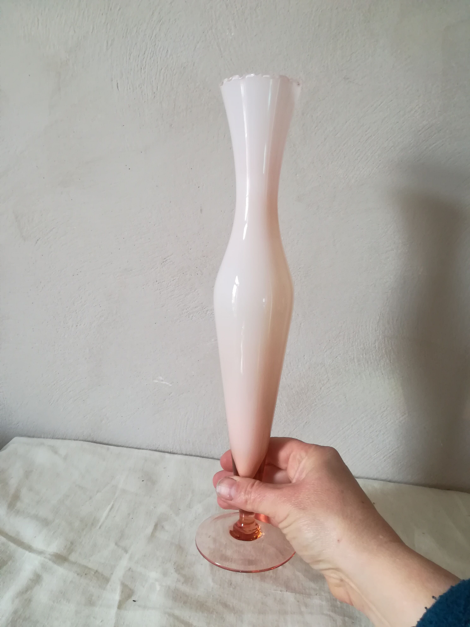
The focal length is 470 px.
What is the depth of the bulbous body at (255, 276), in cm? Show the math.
Endpoints: (258, 75), (247, 475)
Real span: about 27.3 cm
Span in pixels = sqrt((258 - 247)^2 + (475 - 75)^2) = 400 px
Distance from the camera = focal length * real span / span in pixels = 470 * 27.3 / 400 = 32.1 cm
